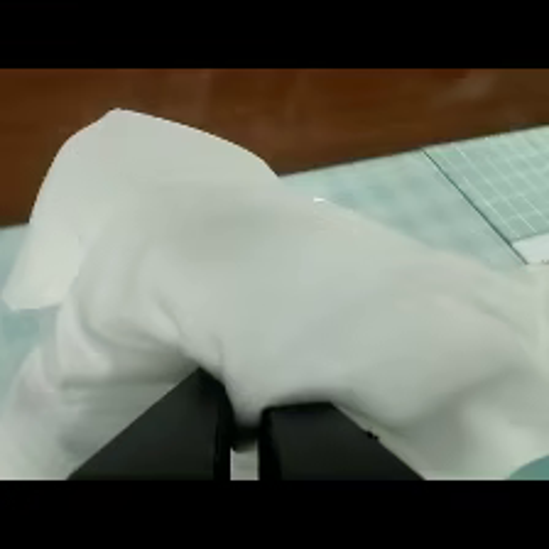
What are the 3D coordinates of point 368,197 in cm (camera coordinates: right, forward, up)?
(18.1, 94.7, 14.0)

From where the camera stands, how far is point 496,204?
1.014 metres

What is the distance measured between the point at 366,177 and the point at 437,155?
17.6cm

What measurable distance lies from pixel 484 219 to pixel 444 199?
0.238 feet

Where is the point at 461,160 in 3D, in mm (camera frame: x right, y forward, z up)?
(375, 1072, 225)

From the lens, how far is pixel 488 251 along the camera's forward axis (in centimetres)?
94.2

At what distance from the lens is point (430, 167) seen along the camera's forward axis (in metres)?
1.033

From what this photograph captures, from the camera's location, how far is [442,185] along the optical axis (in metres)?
1.010

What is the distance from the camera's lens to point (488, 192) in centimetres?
103.2

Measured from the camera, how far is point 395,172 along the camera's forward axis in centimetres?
100.1

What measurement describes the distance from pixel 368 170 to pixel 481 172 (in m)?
0.229

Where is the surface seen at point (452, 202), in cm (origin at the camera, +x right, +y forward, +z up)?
(32.9, 98.6, 13.7)

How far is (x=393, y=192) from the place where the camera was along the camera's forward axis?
3.172 feet

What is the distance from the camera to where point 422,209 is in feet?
3.132

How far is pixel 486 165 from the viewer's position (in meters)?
1.084
